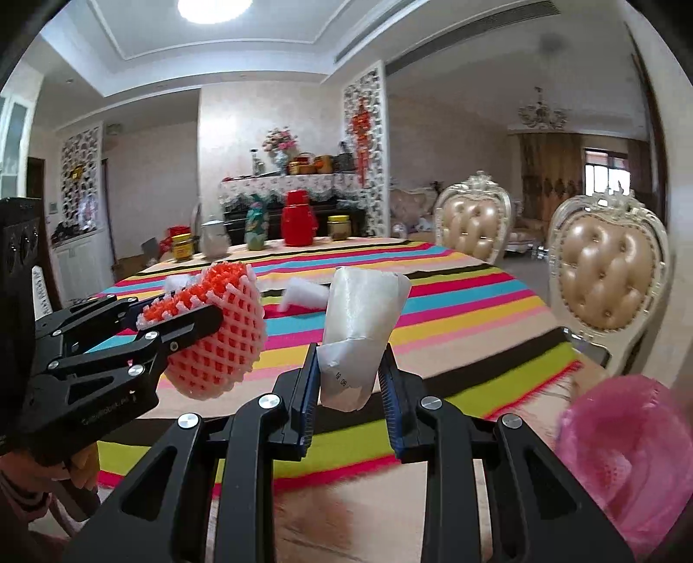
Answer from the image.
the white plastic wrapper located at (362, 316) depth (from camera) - 4.5 inches
